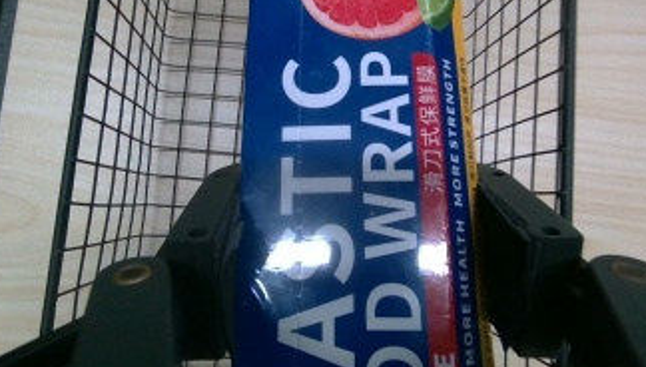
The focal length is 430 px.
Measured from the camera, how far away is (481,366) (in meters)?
0.08

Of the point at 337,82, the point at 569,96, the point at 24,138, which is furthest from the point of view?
the point at 24,138

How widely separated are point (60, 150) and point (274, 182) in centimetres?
15.6

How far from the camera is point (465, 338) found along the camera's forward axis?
0.08 m

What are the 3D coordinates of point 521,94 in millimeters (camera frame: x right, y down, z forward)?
(100, -45, 218)

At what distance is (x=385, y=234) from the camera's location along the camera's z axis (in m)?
0.08

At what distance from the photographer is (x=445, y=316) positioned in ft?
0.26

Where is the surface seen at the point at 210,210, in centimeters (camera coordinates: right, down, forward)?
(-2.1, 0.5, 8.0)

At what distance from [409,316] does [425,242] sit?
13 millimetres

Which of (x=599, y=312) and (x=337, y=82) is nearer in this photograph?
(x=599, y=312)

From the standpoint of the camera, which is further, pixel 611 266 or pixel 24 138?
pixel 24 138

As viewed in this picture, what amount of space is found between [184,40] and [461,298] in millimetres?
175

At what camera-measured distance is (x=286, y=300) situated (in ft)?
0.26

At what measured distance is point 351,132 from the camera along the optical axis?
0.09 metres

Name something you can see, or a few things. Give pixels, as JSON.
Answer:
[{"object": "black wire basket", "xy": [138, 78]}]

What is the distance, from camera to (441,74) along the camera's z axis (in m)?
0.09

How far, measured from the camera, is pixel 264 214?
0.271 ft

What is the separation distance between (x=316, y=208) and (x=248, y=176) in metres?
0.01
